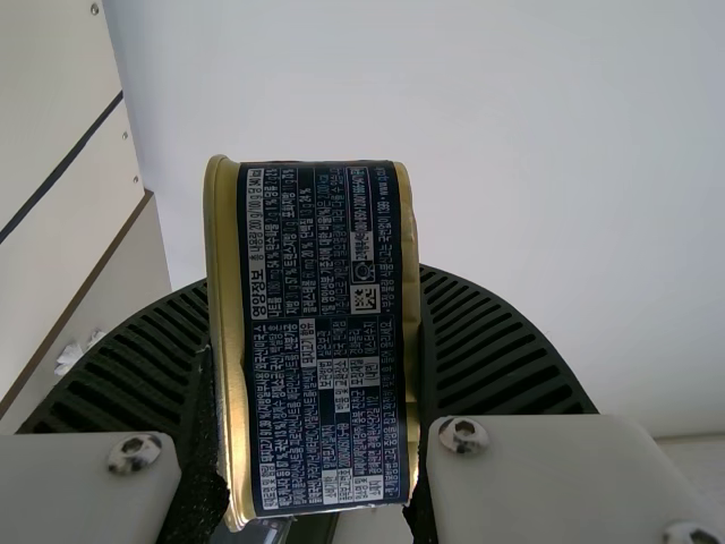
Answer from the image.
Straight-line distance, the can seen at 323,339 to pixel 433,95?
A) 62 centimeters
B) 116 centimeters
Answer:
A) 62 centimeters
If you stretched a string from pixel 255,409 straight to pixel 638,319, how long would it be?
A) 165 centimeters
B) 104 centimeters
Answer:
B) 104 centimeters
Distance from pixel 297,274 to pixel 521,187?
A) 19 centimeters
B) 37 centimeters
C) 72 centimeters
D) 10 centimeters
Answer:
C) 72 centimeters
